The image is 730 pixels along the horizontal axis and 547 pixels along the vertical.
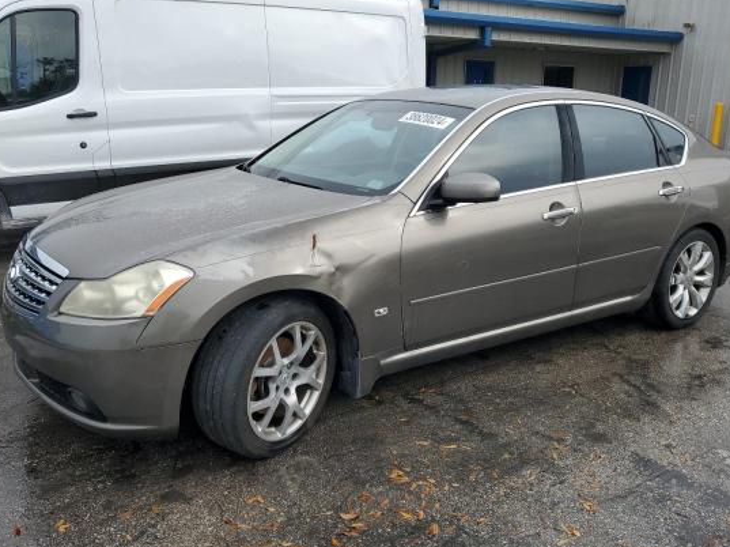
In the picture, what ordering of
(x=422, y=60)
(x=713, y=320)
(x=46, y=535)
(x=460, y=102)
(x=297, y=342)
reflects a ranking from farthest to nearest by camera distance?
(x=422, y=60) → (x=713, y=320) → (x=460, y=102) → (x=297, y=342) → (x=46, y=535)

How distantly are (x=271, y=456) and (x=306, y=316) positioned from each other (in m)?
0.63

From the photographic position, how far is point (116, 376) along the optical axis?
2717 millimetres

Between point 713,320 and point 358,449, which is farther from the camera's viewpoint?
point 713,320

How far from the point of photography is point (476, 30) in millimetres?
12247

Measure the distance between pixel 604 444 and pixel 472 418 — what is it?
0.63 metres

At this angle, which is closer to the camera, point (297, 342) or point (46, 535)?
point (46, 535)

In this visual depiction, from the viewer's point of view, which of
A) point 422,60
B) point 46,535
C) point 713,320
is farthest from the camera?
point 422,60

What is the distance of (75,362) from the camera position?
108 inches

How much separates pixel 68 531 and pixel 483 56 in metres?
13.6

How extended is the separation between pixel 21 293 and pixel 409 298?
172 cm

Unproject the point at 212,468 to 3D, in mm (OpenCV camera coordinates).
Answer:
(-651, 835, 3049)

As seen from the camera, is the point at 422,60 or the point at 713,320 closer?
the point at 713,320

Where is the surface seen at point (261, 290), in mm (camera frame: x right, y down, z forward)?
(-423, 70, 2919)

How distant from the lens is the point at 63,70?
19.7ft

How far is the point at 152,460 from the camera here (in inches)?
122

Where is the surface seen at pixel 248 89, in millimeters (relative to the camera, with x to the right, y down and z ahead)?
(-1114, -1756, 6786)

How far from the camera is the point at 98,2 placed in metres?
5.97

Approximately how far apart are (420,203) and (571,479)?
4.64 feet

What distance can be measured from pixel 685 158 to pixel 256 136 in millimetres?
3958

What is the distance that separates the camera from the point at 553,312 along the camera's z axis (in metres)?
4.02

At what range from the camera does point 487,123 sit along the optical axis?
3.71 m

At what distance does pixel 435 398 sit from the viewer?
3.75m
